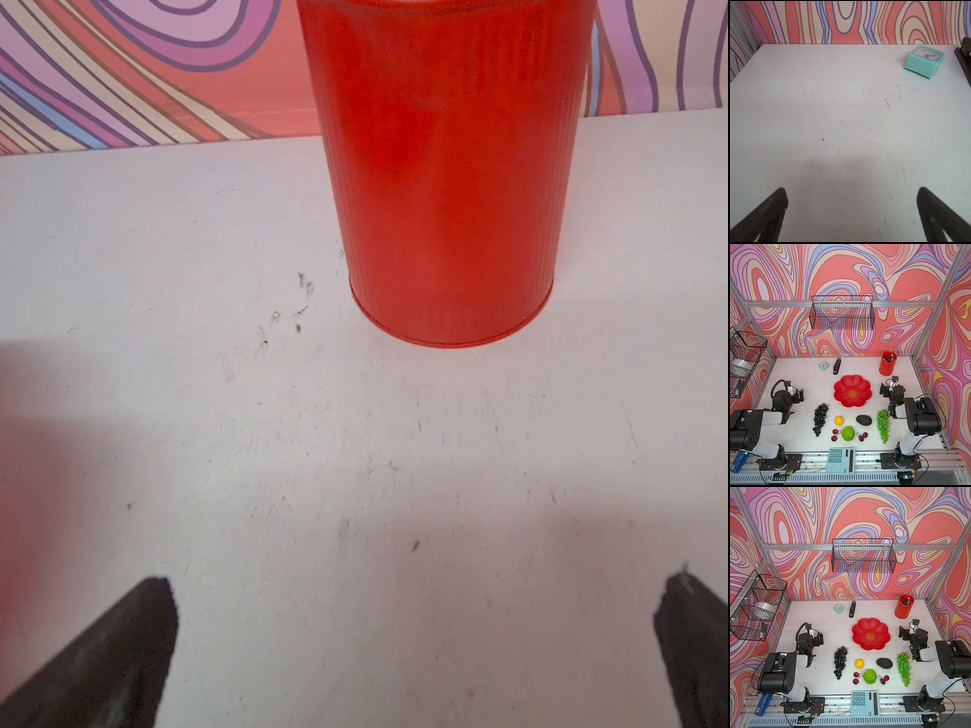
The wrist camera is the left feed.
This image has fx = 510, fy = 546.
For the fingertips to be even with the red pen cup @ (449, 137), the arm must advance 10.7 cm.
Aligning the TCP with the red pen cup @ (449, 137) requires a shift to the right.
In the wrist camera image, the vertical offset of the red pen cup @ (449, 137) from the gripper's pointing line is 6.2 cm up.
